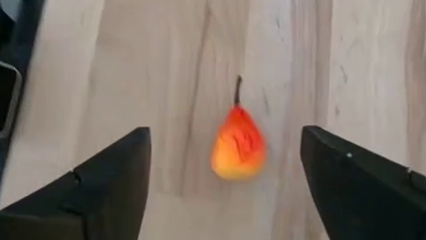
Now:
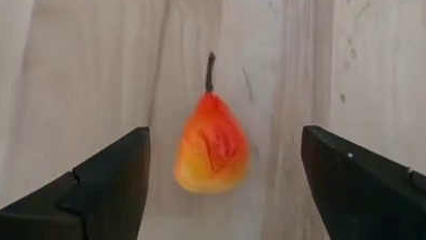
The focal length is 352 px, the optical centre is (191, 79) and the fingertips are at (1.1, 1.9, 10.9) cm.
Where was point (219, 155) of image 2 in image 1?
[245, 151]
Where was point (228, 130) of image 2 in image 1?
[251, 133]
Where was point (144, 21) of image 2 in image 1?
[185, 50]
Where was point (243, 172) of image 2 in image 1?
[262, 164]
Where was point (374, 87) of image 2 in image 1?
[360, 104]
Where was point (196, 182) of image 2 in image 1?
[228, 171]
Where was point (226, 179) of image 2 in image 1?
[249, 169]
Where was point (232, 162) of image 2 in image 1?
[254, 156]
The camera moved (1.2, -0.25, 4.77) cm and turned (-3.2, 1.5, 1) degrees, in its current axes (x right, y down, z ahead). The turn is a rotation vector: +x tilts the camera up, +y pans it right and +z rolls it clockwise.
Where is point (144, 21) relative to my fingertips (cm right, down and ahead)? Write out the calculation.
Same point in image 1: (185, 50)
Lens distortion: small
With the camera's turn undone = (185, 50) rotated by (3.2, -1.5, -1) degrees = (175, 30)
Parallax in x = 175 - 144 = 31 px
Pixels from centre = 175 - 191 = -16 px
Depth = (focal length * move right - pixels from centre * move ahead) / parallax = (352 * 1.2 - (-16) * 4.77) / 31 = (422.4 - (-76.32)) / 31 = 498.72 / 31 = 16.1 cm
Right of the camera = (x - centre x) * depth / focal length = (144 - 191) * 16.1 / 352 = -2.1 cm
Down from the camera = (y - centre y) * depth / focal length = (21 - 79) * 16.1 / 352 = -2.7 cm
From the fingertips = (right, down, depth) - fingertips = (-2.1, -2.7, 16.1) - (1.1, 1.9, 10.9) = (-3.2, -4.6, 5.2) cm
Would the fingertips close on that exact spot? no
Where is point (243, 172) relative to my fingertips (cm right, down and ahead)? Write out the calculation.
Same point in image 1: (262, 164)
Lens distortion: small
With the camera's turn undone = (262, 164) rotated by (3.2, -1.5, -1) degrees = (253, 142)
Parallax in y = 142 - 172 = -30 px
Pixels from centre = 142 - 79 = 63 px
Depth = (focal length * move down - pixels from centre * move ahead) / parallax = (352 * (-0.25) - 63 * 4.77) / (-30) = (-88 - 300.51) / (-30) = -388.51 / (-30) = 13.0 cm
Right of the camera = (x - centre x) * depth / focal length = (243 - 191) * 13.0 / 352 = 1.9 cm
Down from the camera = (y - centre y) * depth / focal length = (172 - 79) * 13.0 / 352 = 3.4 cm
From the fingertips = (right, down, depth) - fingertips = (1.9, 3.4, 13.0) - (1.1, 1.9, 10.9) = (0.8, 1.5, 2.1) cm
Would the fingertips close on that exact spot? no
